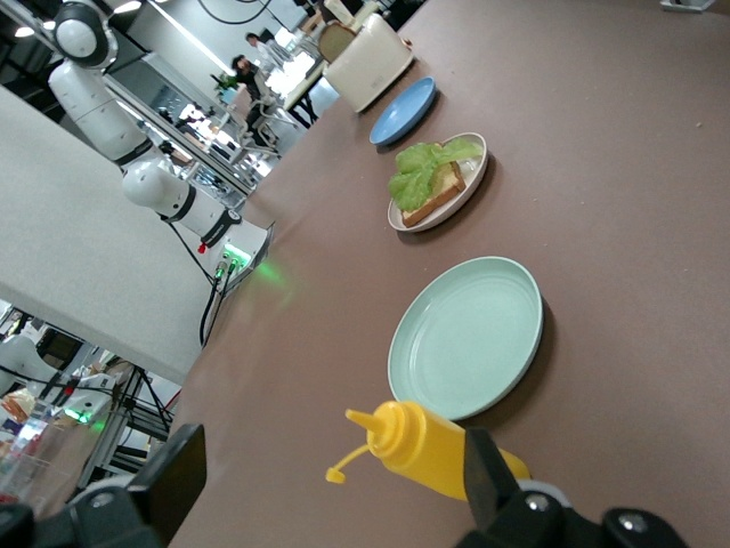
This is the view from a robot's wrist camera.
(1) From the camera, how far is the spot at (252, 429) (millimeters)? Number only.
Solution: 726
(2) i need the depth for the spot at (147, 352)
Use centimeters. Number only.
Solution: 123.6
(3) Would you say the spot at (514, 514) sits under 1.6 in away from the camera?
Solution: no
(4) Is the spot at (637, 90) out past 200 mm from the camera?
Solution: yes
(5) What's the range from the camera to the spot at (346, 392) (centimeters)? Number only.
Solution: 60.3
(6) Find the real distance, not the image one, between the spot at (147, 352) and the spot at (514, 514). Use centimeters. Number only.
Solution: 132.0
